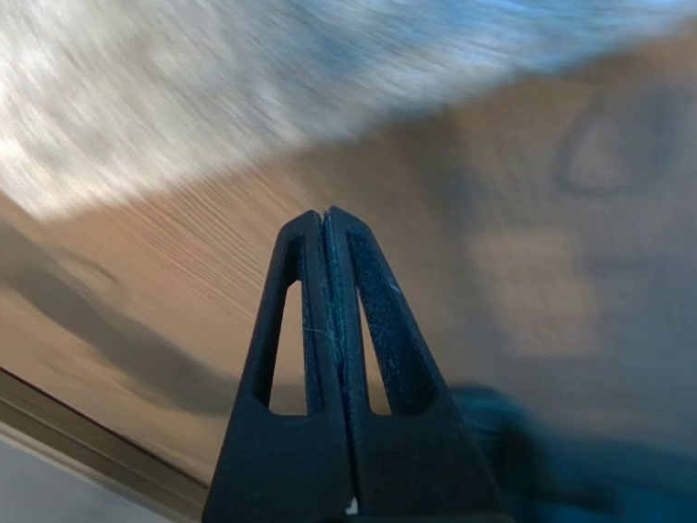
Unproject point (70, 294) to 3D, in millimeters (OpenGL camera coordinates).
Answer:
(-237, -28, -475)

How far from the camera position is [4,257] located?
1.466 feet

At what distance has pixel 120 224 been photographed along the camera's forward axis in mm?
365

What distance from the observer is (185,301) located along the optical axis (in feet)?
1.424

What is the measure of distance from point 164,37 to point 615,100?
166mm

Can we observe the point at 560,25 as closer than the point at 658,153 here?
Yes

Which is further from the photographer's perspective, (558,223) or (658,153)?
(558,223)

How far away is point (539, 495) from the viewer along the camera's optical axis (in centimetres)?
44.6

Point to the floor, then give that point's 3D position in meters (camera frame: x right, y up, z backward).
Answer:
(200, 268), at (-0.100, -0.005, -0.386)

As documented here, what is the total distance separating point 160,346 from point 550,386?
326 millimetres

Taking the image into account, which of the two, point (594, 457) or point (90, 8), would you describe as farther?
point (594, 457)

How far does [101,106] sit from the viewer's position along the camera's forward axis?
0.261 meters

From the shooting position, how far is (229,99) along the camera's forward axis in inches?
9.48

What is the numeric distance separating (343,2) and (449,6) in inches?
1.33

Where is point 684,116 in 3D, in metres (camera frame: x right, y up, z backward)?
(0.113, 0.049, -0.214)

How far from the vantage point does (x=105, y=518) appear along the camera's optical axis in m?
0.849

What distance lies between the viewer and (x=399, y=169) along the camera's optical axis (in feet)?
0.879

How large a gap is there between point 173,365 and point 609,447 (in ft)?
1.225
